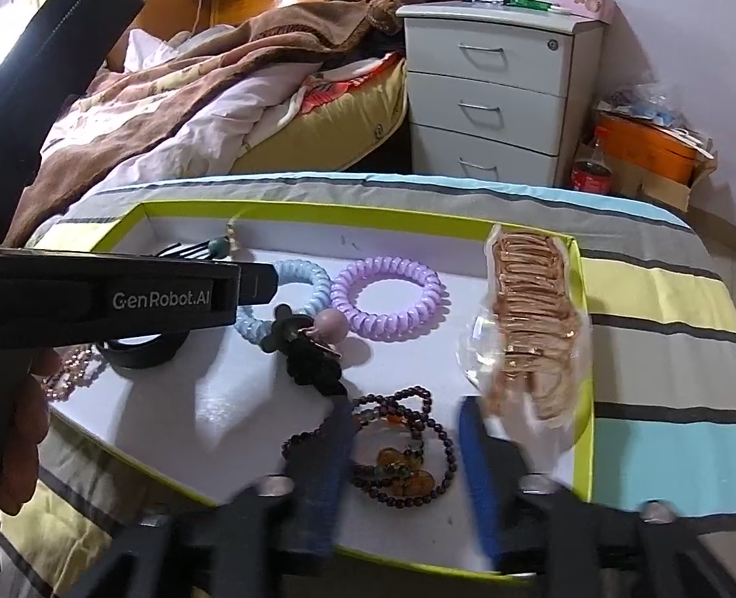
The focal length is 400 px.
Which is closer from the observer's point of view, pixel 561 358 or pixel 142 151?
pixel 561 358

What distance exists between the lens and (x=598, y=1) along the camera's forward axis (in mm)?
675

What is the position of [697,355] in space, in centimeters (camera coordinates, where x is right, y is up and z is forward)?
(16.1, -2.7, 14.9)

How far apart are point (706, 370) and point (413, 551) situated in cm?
15.9

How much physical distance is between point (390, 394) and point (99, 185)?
57.5cm

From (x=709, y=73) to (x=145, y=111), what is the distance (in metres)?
1.511

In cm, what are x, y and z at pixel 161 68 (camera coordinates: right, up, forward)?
(-71.1, 77.1, 107.0)

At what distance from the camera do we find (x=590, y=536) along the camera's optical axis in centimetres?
5.7

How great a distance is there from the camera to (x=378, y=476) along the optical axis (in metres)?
0.126

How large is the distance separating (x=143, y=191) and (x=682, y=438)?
1.438 ft

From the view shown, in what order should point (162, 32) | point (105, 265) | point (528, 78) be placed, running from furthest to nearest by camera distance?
point (162, 32)
point (528, 78)
point (105, 265)

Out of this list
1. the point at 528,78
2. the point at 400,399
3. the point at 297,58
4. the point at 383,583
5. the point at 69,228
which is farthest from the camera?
the point at 297,58

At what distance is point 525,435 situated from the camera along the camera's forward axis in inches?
5.49

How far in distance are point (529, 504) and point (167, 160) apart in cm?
63.9

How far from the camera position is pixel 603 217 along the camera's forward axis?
23.3cm

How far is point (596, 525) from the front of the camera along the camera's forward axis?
6.3 cm

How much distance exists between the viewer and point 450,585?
106mm

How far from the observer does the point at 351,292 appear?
0.203m

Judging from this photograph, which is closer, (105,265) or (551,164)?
(105,265)

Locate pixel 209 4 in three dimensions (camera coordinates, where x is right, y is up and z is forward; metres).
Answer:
(-0.872, 1.543, 1.587)

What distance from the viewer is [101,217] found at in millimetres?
317

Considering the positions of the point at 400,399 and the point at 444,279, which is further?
the point at 444,279

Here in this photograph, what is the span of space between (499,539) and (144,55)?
2.111 meters
